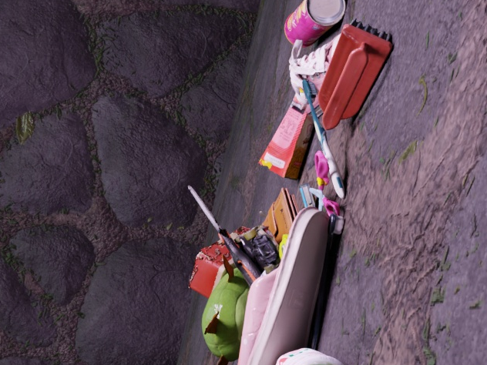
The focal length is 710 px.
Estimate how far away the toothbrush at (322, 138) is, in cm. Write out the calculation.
Edges: (303, 79), (342, 199)
Real span across the view ≈ 16.8 cm
Apparent span = √((342 - 303)² + (199 - 79)²) = 126 px
Depth = focal length · real span / apparent span = 710 · 16.8 / 126 = 94.7 cm
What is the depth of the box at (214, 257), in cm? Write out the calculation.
Edges: (244, 226), (202, 296)
Real span across the view ≈ 15.3 cm
Apparent span = √((244 - 202)² + (296 - 226)²) = 82 px
Depth = focal length · real span / apparent span = 710 · 15.3 / 82 = 132.5 cm
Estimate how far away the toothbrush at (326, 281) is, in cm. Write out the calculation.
Edges: (338, 214), (315, 348)
Real span across the view ≈ 16.5 cm
Apparent span = √((338 - 315)² + (348 - 214)²) = 136 px
Depth = focal length · real span / apparent span = 710 · 16.5 / 136 = 86.1 cm
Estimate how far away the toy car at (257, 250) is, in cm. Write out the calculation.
Edges: (239, 229), (274, 268)
Real span across the view ≈ 8.0 cm
Apparent span = √((274 - 239)² + (268 - 229)²) = 52 px
Depth = focal length · real span / apparent span = 710 · 8.0 / 52 = 109.2 cm
